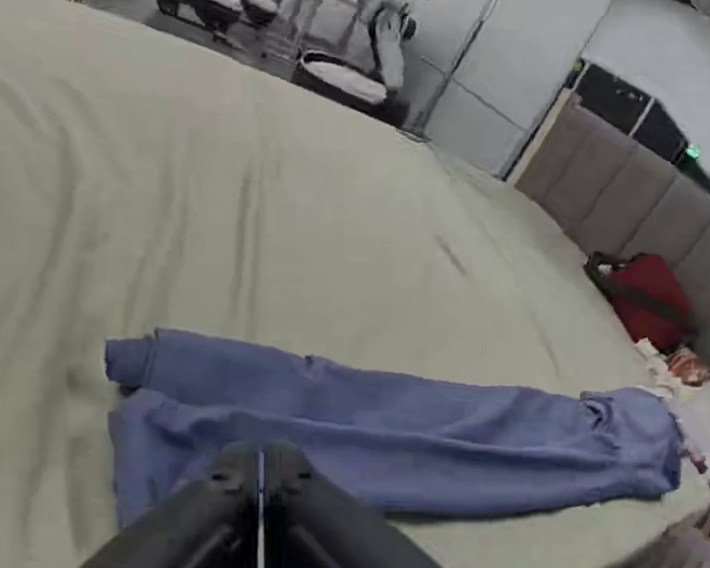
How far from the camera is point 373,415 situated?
1.067ft

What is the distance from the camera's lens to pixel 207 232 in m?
0.409

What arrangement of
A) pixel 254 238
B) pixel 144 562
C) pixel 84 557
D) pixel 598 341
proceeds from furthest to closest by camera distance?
pixel 598 341, pixel 254 238, pixel 84 557, pixel 144 562

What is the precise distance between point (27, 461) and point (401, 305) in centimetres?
38.6

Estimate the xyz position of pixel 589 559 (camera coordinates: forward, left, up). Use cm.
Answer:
(35.2, -21.0, -23.6)

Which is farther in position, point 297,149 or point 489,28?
point 489,28

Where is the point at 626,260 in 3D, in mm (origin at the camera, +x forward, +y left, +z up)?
(1122, -690, 44)

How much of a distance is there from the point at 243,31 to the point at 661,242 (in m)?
4.041

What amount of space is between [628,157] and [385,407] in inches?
48.16

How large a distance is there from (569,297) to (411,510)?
2.424ft

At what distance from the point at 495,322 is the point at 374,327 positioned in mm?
237

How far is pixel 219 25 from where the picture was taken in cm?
330.3

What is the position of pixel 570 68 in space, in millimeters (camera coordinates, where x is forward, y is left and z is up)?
(2650, -1389, 1272)

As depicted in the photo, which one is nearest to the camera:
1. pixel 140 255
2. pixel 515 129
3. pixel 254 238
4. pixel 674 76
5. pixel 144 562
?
pixel 144 562

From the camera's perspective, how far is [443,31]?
11.920 ft

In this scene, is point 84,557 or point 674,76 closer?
point 84,557

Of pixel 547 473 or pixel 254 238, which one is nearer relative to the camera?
pixel 547 473

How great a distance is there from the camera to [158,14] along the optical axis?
127.00 inches

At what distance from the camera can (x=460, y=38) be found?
3.474 m

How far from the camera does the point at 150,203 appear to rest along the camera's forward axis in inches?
15.52

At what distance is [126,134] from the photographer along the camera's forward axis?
46.4 cm

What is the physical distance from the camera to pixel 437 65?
3.666 metres

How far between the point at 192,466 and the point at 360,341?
0.693ft
